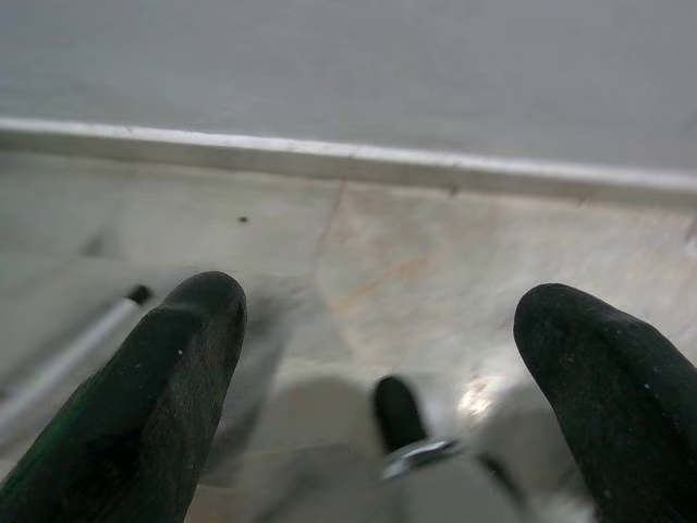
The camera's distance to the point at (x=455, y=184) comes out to 70cm.
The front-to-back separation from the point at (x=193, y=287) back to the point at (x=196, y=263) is 67cm.
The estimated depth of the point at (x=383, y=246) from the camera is 70cm.
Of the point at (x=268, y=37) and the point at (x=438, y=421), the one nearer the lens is the point at (x=268, y=37).
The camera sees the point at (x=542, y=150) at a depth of 59cm.
